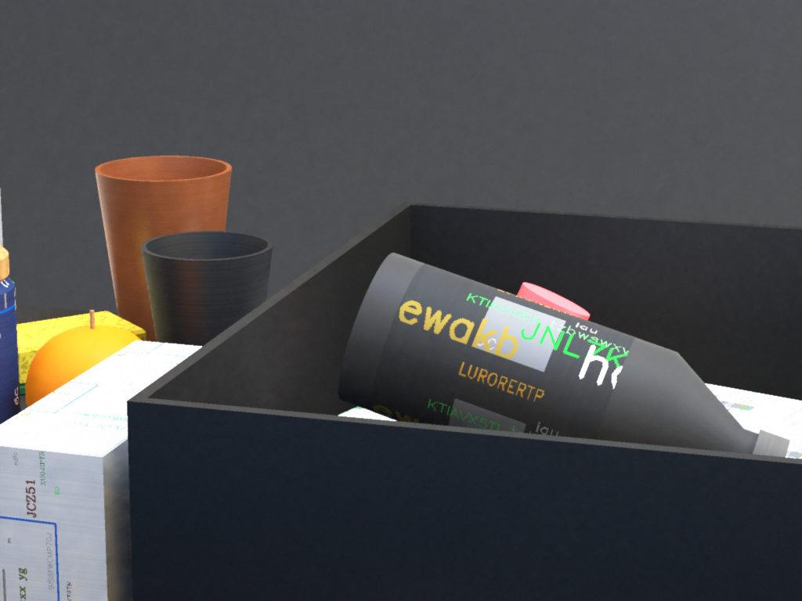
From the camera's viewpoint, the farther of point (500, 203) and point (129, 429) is point (500, 203).
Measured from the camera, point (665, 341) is 1.130 m away.
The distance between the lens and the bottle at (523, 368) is 0.820 m.
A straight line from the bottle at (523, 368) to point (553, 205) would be 0.795 m long.
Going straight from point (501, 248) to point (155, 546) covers 0.399 m.
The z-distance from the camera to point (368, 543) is 0.773 m.
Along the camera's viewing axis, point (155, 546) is 0.799 m out.
